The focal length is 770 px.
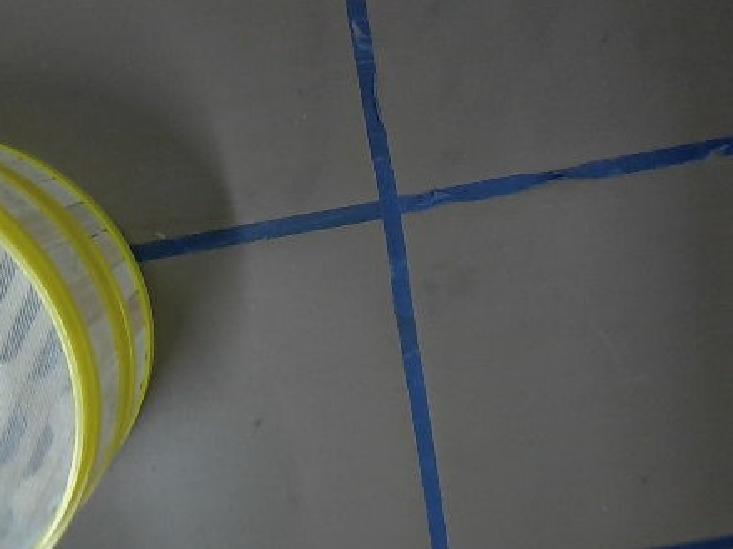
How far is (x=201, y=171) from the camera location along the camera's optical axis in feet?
1.355

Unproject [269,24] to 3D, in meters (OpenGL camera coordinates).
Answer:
(-0.050, 0.129, -0.402)

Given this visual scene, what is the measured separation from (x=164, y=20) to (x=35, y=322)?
6.72 inches

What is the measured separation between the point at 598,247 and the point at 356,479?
19.2 cm

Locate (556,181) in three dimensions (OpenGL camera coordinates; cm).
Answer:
(10.3, 5.0, -42.6)

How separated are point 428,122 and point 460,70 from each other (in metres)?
0.031

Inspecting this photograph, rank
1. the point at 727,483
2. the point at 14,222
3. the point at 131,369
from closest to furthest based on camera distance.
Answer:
the point at 14,222 < the point at 131,369 < the point at 727,483

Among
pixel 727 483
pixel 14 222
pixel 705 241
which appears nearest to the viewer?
pixel 14 222

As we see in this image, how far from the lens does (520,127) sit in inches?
16.49

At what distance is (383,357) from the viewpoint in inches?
17.32

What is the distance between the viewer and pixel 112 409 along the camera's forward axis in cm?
34.6

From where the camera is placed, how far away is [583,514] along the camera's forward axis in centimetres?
46.7

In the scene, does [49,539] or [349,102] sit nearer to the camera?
[49,539]

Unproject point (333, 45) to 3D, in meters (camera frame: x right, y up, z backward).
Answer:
(-0.018, 0.119, -0.406)

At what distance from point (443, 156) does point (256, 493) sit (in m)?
0.223

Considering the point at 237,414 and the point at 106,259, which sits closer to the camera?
the point at 106,259

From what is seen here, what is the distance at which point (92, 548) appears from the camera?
0.449m

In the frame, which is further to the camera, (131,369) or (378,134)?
(378,134)

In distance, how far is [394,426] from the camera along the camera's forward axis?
0.448 meters

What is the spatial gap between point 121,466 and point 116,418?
105 millimetres

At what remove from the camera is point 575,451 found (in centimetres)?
45.9

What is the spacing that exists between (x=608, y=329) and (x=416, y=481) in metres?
0.142

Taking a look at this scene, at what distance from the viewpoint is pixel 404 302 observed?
1.426ft
